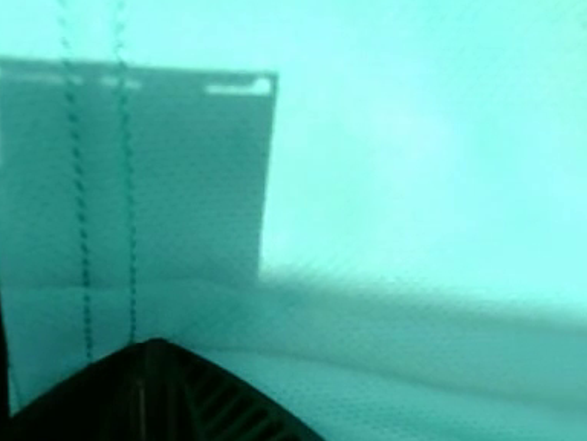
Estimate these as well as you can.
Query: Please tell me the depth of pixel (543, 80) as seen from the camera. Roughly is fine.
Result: Maybe 0.12 meters.
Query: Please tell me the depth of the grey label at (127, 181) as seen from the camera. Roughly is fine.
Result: Maybe 0.11 meters.
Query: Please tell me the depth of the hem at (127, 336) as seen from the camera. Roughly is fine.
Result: Maybe 0.12 meters.
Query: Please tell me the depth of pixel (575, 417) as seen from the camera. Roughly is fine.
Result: Maybe 0.16 meters.
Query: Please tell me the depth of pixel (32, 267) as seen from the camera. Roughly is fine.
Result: Maybe 0.11 meters.
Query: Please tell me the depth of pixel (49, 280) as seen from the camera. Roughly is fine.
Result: Maybe 0.11 meters.
